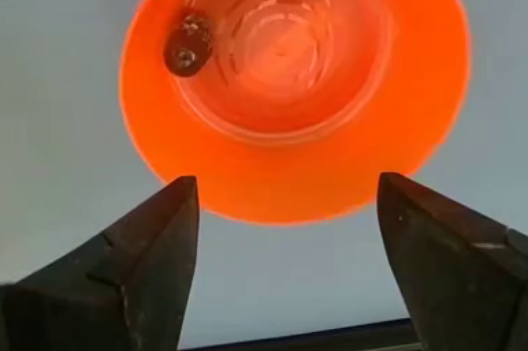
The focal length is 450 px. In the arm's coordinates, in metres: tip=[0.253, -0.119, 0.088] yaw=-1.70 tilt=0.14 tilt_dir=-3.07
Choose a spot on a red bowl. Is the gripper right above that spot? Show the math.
Red bowl: pixel (294, 60)
Where the gripper would land: (264, 67)
Offset right in the picture ~ 0.013 m
Offset up in the picture ~ 0.003 m
Picture right, in the arm's axes = (cos(yaw), sin(yaw)) = (cos(-1.70), sin(-1.70)) = (-0.129, -0.992)
Picture up, in the arm's axes = (-sin(yaw), cos(yaw)) = (0.992, -0.129)
Move = offset right * picture right + offset up * picture up = 0.013 * (-0.129, -0.992) + 0.003 * (0.992, -0.129) = (0.001, -0.013) m
New position = tip + move = (0.253, -0.119) + (0.001, -0.013) = (0.254, -0.132) m
Distance to move = sqrt(0.001**2 + (-0.013)**2) = 0.013 m
Lined up (within 0.02 m)? 0.013 < 0.02, so yes
